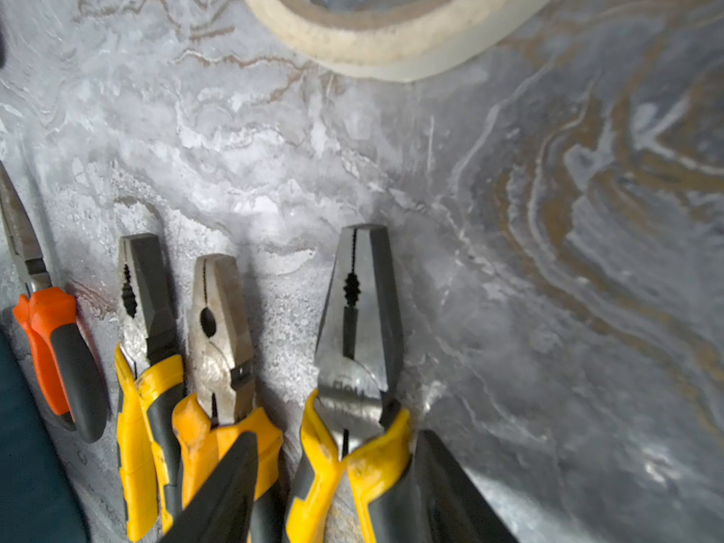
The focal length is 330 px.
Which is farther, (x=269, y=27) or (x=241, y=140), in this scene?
(x=241, y=140)

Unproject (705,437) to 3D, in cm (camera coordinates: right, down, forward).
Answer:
(7.2, 3.3, 7.5)

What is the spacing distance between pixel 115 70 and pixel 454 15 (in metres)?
0.147

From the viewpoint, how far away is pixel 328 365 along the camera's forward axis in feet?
0.311

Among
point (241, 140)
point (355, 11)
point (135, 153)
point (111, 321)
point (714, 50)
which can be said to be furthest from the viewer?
point (111, 321)

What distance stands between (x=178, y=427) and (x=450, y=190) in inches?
5.18

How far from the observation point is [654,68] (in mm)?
66

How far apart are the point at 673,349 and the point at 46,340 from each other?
0.891 ft

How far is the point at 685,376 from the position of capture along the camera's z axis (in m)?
0.074

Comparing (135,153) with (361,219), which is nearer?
(361,219)

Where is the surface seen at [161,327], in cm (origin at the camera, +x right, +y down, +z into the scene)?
(-8.9, 2.3, 13.8)

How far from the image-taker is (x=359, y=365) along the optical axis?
90 mm

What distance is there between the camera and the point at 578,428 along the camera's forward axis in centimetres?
8.5

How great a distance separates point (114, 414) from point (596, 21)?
27.6cm

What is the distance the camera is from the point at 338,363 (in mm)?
93

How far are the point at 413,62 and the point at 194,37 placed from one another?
86 mm

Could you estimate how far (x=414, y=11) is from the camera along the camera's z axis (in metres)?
0.069

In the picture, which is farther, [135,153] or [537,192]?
[135,153]

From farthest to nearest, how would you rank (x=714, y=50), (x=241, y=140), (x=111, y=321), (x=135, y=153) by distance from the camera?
1. (x=111, y=321)
2. (x=135, y=153)
3. (x=241, y=140)
4. (x=714, y=50)

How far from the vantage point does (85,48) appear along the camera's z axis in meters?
0.139

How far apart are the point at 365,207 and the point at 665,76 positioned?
0.067 m

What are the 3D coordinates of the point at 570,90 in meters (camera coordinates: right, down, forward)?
(0.044, -0.036, 0.072)

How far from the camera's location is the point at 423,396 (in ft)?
0.333
